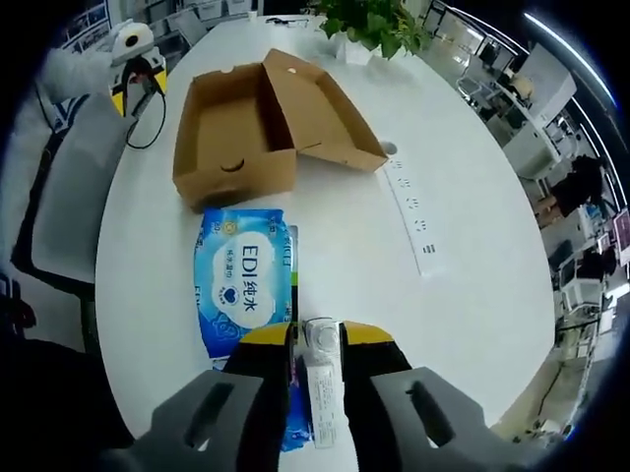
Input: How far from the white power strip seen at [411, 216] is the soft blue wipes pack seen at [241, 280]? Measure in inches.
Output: 10.8
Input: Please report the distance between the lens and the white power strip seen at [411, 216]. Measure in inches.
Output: 12.6
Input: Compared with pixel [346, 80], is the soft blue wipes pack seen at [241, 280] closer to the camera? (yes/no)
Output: yes
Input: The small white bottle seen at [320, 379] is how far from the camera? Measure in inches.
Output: 6.6
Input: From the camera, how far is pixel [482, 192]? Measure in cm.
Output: 37.9
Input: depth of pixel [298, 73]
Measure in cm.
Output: 37.2
